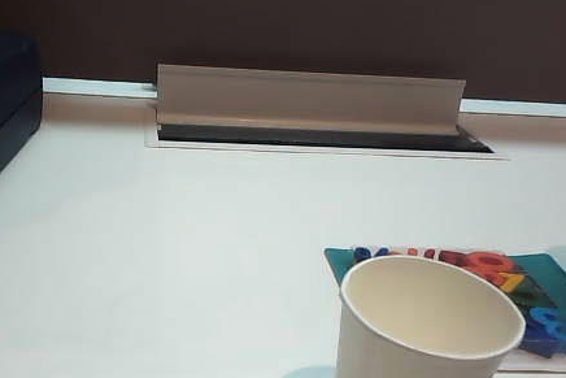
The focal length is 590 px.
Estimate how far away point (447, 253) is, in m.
0.436
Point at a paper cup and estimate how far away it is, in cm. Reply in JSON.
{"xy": [417, 364], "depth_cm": 22.9}
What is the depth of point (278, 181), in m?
0.551
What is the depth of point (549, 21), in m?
0.712
